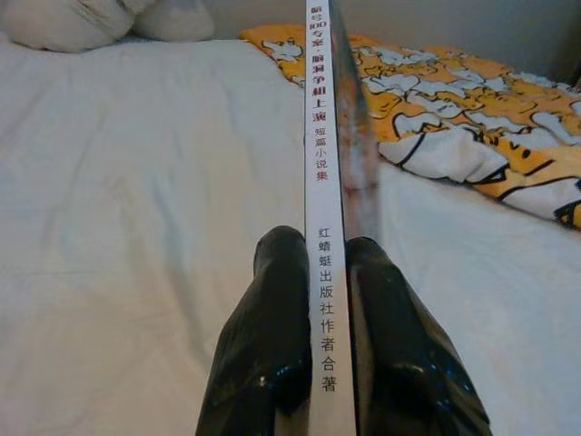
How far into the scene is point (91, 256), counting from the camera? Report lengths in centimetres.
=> 31.3 cm
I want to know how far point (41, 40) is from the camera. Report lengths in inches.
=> 30.4 in
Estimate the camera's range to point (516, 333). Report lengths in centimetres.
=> 30.0 cm
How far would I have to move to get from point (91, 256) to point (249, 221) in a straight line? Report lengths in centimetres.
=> 14.5 cm
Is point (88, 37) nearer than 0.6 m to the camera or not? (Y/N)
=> N
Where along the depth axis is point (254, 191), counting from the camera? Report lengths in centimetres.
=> 42.4 cm
